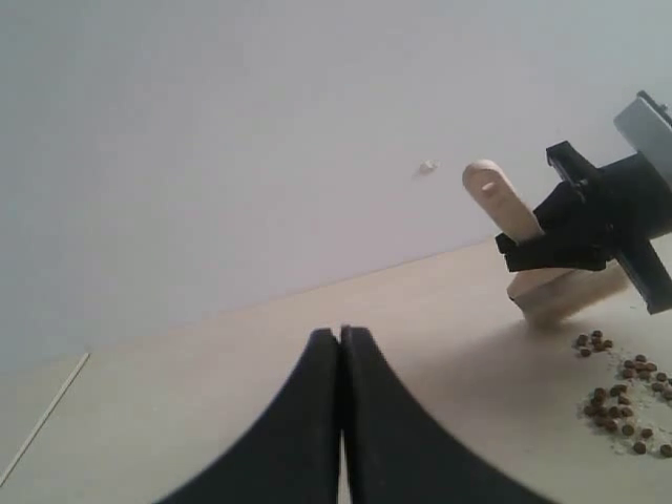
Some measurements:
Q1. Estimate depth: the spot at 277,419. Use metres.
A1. The z-distance from the camera to the spot at 277,419 is 0.079 m.

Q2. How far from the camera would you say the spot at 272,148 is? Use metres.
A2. The spot at 272,148 is at a depth of 0.622 m.

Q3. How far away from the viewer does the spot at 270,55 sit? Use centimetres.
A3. From the viewpoint of this photo, the spot at 270,55 is 57.5 cm away.

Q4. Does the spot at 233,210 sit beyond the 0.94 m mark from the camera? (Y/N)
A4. N

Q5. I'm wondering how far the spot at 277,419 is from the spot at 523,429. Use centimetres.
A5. The Euclidean distance from the spot at 523,429 to the spot at 277,419 measures 36.5 cm.

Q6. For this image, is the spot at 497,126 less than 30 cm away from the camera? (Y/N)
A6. N

